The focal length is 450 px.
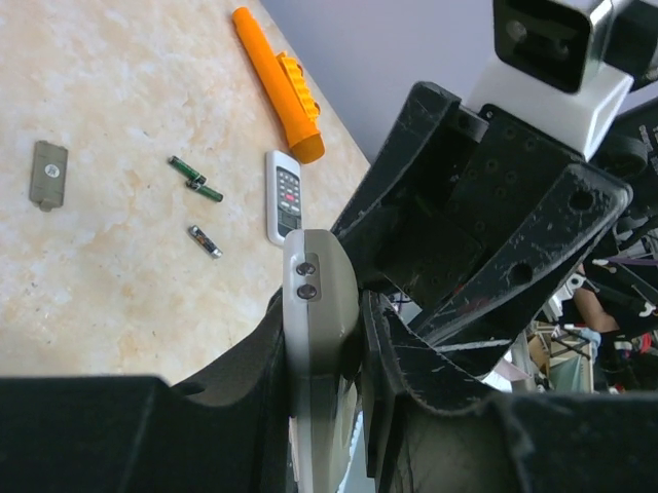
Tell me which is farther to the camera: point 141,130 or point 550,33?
point 141,130

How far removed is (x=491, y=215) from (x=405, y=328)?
3.79 inches

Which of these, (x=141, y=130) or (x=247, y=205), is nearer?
(x=141, y=130)

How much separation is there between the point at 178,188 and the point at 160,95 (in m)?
0.11

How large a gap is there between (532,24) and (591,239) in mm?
83

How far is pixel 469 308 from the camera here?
166 millimetres

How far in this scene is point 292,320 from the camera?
4.37 inches

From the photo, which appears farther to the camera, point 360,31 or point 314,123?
point 360,31

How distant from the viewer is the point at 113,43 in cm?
46.1

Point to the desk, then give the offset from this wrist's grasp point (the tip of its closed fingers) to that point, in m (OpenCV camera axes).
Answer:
(35, 298), offset (-0.224, 0.020, 0.186)

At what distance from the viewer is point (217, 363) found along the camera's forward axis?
0.09m

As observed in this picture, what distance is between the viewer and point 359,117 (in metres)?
0.85

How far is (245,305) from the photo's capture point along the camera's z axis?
495 mm

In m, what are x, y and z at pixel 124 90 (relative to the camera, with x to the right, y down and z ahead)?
(-0.210, -0.160, 0.455)

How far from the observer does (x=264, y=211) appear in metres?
0.57

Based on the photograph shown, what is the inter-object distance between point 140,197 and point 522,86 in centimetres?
36.3

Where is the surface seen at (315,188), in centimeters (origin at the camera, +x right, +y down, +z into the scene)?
(-2.1, -8.7, 67.1)

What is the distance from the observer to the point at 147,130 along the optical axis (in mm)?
461
